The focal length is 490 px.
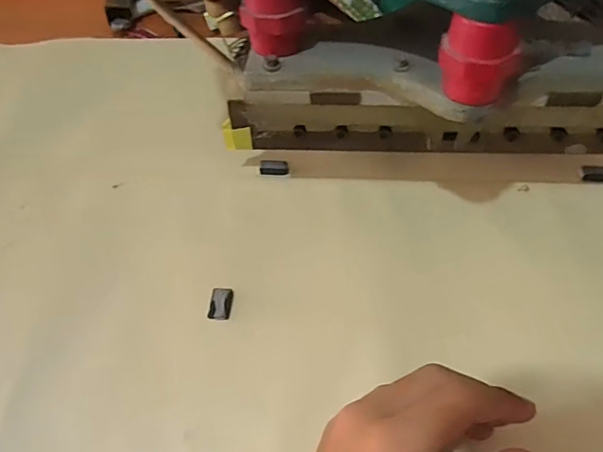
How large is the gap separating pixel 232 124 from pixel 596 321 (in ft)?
0.942

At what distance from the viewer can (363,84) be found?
11.90 inches

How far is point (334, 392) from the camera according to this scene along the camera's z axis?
0.294 metres

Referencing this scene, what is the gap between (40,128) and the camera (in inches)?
18.36

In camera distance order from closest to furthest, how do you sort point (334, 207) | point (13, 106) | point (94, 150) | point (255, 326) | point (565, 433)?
point (565, 433) → point (255, 326) → point (334, 207) → point (94, 150) → point (13, 106)

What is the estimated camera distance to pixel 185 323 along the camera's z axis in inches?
12.94

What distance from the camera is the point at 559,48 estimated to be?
303 millimetres

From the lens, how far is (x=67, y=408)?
295mm

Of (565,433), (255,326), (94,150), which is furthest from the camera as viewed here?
(94,150)

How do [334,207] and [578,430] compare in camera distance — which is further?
[334,207]

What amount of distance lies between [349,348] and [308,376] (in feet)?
0.103

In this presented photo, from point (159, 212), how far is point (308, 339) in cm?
16.8

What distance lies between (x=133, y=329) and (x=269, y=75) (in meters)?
0.189

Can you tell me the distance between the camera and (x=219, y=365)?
12.24 inches

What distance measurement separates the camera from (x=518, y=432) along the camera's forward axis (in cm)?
27.5

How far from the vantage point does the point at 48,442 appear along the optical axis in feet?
0.932

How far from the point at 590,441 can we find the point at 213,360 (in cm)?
22.4

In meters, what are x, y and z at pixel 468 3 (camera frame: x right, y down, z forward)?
(0.080, -0.107, 0.236)

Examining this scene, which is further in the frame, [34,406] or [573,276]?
[573,276]

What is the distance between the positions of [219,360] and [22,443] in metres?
0.120

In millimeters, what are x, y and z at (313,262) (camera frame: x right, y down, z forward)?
(8, 26, 351)

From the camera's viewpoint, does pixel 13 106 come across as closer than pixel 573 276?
No

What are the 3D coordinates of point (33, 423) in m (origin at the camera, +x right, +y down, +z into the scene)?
(-0.159, 0.117, 0.292)
